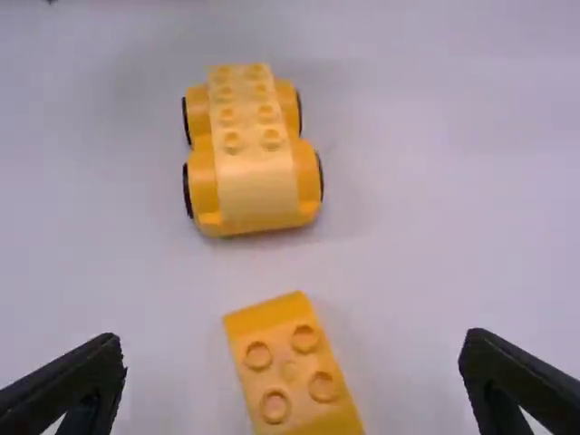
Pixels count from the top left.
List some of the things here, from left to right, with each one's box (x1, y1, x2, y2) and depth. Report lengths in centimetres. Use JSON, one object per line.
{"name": "yellow toy brick", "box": [183, 63, 324, 237], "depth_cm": 14.4}
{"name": "yellow toy brick", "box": [224, 292, 364, 435], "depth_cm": 11.3}

